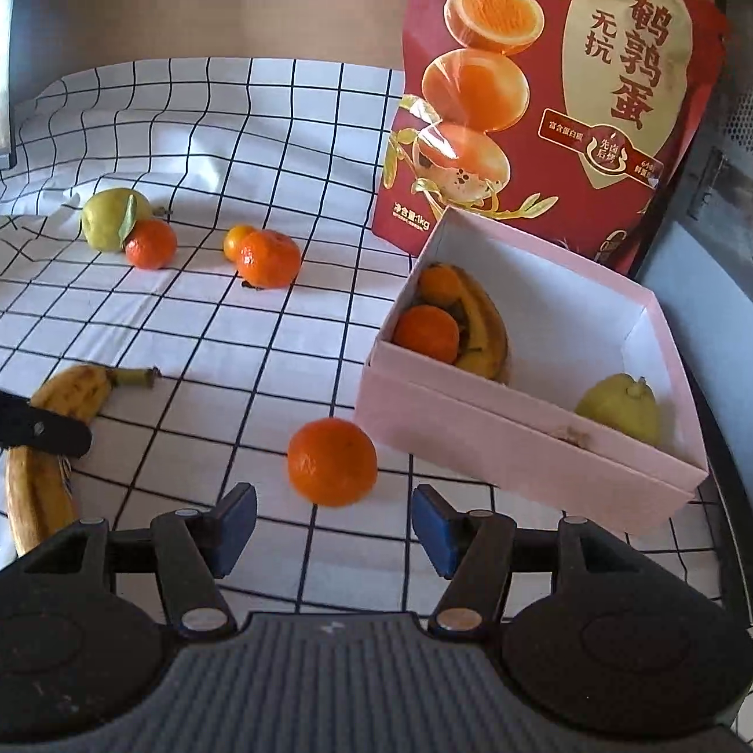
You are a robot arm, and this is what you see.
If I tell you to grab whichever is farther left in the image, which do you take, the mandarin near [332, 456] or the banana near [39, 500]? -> The banana
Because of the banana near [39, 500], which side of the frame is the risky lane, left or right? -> Left
